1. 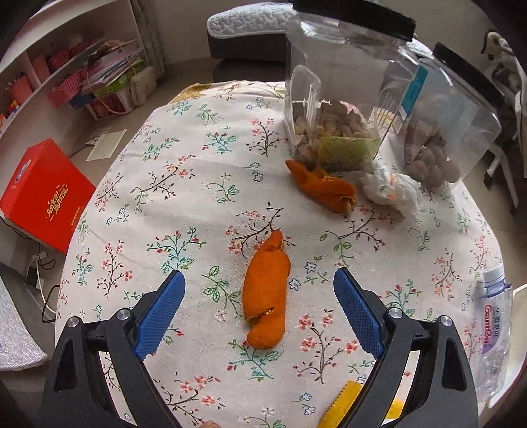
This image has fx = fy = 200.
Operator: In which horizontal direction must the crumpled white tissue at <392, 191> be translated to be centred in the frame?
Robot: left
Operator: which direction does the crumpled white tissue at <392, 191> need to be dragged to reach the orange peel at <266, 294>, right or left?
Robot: left
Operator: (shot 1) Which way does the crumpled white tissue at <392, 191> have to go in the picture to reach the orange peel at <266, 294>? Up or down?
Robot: down
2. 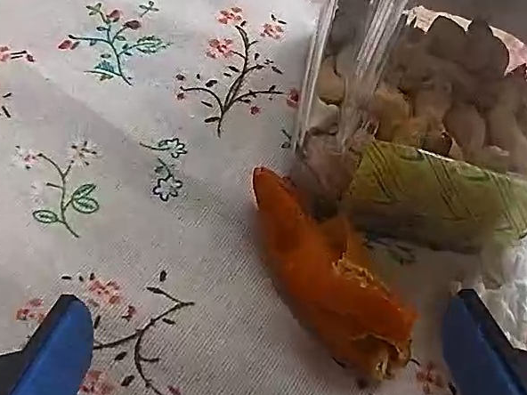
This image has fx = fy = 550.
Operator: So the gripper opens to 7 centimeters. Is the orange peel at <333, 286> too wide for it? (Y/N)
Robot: N
